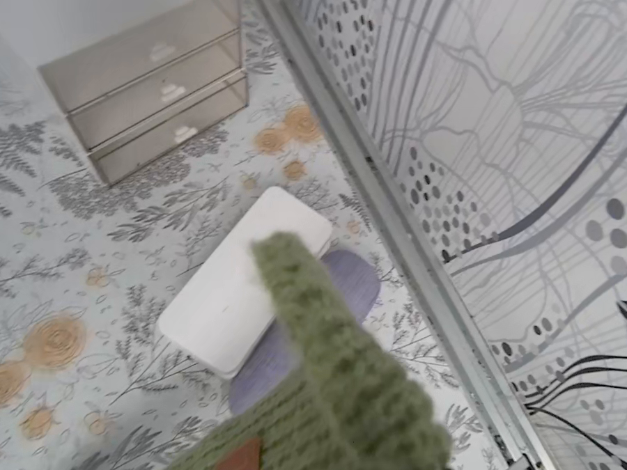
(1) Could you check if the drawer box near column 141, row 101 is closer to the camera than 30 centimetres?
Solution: No
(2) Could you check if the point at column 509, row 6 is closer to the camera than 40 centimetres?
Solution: Yes
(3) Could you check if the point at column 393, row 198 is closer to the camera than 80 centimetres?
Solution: Yes
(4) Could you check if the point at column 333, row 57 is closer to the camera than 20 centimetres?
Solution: No
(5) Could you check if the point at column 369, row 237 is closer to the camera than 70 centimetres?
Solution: Yes
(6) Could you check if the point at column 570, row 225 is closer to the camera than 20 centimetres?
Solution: No
